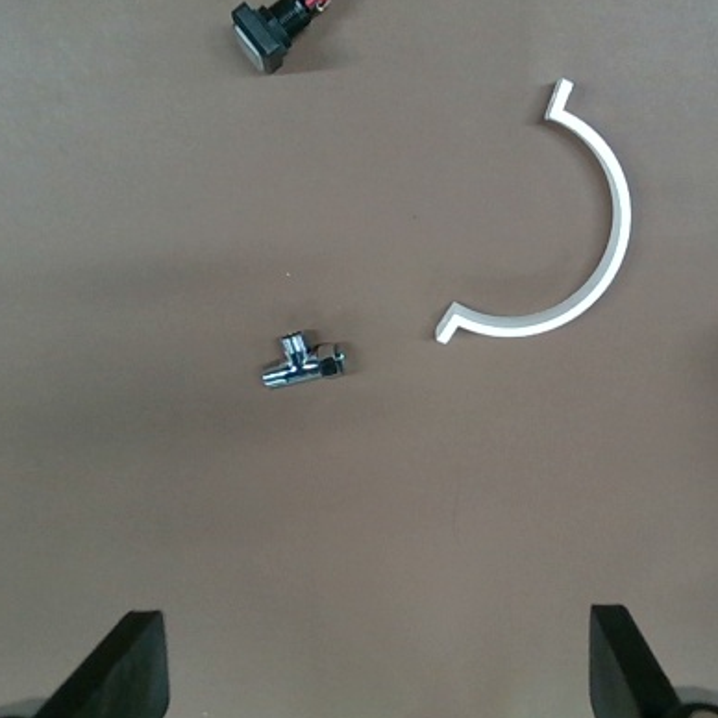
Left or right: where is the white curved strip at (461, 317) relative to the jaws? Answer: right
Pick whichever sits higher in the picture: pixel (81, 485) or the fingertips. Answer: Pixel (81, 485).
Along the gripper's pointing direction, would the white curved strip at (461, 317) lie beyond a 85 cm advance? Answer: No.
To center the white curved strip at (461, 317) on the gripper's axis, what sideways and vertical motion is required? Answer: Right: 3.4 cm, up: 5.7 cm.
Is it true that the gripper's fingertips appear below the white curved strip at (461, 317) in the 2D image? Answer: Yes.
